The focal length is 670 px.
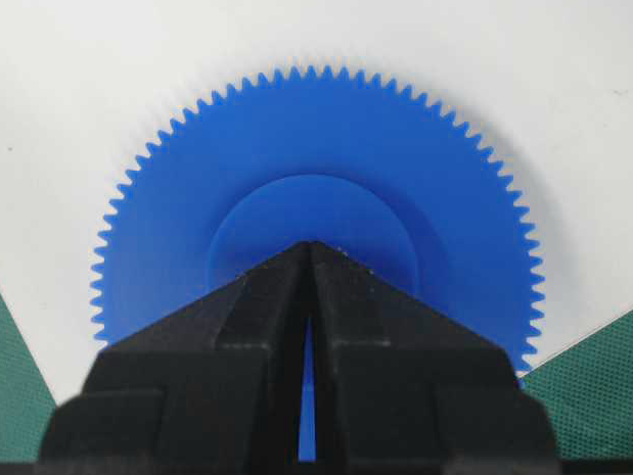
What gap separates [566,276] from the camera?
0.192m

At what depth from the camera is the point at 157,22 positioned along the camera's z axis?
210 mm

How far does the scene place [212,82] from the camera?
0.676 feet

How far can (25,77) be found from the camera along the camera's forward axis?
214mm

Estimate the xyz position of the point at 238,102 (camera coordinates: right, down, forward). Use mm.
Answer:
(-21, -37, 182)

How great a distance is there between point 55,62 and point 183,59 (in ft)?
0.139

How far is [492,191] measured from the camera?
17.8 centimetres

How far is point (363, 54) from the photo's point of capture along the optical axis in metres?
0.202

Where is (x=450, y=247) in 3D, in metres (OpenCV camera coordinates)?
(0.036, 0.003, 0.177)

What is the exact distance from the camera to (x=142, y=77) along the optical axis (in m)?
0.210

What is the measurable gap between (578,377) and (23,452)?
16.8cm

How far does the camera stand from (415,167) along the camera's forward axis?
0.587 feet

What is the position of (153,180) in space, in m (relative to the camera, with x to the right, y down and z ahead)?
(-0.044, -0.016, 0.181)

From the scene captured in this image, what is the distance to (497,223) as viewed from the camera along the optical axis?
178mm

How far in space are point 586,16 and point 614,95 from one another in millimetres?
25

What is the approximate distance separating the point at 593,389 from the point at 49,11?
20.3 cm

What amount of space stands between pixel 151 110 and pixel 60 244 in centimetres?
5.1

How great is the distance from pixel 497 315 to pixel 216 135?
0.294 ft
